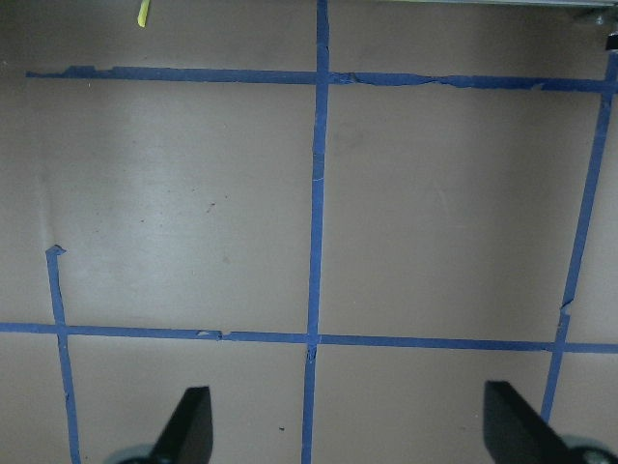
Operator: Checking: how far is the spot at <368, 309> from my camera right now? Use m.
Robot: 0.428
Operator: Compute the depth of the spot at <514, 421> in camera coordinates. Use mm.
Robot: 122
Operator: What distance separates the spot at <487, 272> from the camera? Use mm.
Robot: 417
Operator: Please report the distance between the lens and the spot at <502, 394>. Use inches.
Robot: 5.2
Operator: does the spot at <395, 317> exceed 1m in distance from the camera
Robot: No.
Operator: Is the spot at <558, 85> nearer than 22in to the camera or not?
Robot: Yes.
